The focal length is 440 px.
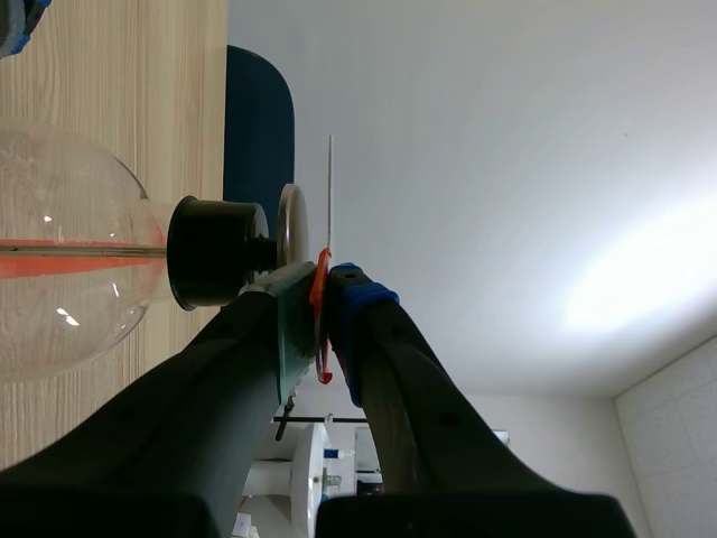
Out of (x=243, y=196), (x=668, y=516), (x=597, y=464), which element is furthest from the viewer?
(x=597, y=464)

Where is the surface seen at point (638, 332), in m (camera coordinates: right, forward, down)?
(1.202, 1.909, 0.290)

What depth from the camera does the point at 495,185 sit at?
49.37 inches

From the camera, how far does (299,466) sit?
6.815 feet

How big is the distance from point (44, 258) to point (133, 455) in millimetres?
101

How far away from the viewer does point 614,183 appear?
1239mm

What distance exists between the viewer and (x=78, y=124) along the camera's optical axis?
0.862 feet

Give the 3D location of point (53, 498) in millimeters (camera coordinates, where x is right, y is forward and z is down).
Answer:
(-30, 42, 22)

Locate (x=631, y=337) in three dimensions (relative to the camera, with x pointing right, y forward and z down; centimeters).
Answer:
(119.6, 194.9, 32.2)

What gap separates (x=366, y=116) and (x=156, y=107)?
78.5 centimetres

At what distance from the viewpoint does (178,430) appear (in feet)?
0.20

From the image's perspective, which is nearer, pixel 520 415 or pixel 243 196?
pixel 243 196

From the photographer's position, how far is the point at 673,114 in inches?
41.89

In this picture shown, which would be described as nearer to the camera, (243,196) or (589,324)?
(243,196)

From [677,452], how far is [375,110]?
7.184 feet

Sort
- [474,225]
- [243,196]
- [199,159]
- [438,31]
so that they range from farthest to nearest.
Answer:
[474,225] > [438,31] > [243,196] > [199,159]

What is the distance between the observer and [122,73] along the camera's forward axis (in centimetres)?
30.9

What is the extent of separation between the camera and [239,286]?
14.3 centimetres

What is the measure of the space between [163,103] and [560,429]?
269.7 centimetres

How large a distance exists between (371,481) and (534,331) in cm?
129.9

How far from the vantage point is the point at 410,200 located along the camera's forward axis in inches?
51.51

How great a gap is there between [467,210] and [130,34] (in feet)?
3.70
